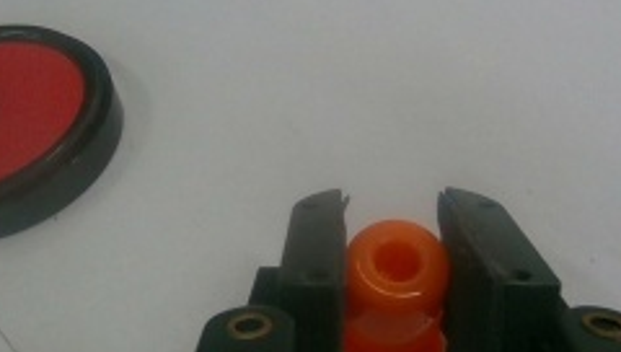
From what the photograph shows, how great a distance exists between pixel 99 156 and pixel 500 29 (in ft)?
0.42

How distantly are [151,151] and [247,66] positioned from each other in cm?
4.1

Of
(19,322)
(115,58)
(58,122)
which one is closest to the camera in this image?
(19,322)

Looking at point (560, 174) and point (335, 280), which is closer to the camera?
point (335, 280)

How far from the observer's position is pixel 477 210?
0.09m

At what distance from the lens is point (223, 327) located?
2.68 inches

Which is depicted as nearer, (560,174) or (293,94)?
(560,174)

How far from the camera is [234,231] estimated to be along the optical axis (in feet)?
0.46

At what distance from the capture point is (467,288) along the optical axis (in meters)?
0.08

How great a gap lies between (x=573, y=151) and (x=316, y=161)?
7.0cm

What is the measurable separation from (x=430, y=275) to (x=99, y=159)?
0.334 feet

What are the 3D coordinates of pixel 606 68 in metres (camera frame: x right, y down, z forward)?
(0.091, -0.033, 0.169)

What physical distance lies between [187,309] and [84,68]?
7.6cm

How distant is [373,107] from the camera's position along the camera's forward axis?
0.16 meters

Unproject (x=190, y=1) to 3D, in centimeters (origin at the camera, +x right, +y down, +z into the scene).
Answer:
(-4.1, -6.0, 19.9)

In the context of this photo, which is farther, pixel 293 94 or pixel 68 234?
pixel 293 94

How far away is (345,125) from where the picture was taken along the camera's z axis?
0.16 meters

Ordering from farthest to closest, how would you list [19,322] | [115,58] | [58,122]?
[115,58] > [58,122] > [19,322]

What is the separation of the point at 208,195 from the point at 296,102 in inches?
1.55

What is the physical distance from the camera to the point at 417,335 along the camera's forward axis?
88 mm

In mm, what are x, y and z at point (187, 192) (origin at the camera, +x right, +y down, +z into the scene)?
(-32, 5, 149)

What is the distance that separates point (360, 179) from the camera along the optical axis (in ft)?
0.49

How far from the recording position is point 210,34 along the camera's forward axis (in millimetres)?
188
